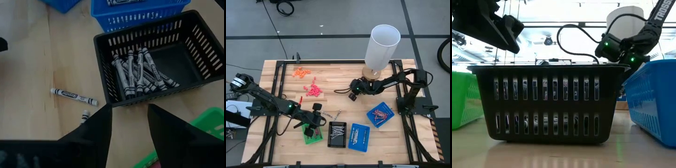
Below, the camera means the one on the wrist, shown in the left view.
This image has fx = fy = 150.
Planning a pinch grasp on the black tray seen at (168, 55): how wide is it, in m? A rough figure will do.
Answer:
Best guess: 0.16m.
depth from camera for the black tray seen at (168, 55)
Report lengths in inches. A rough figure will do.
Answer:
10in.
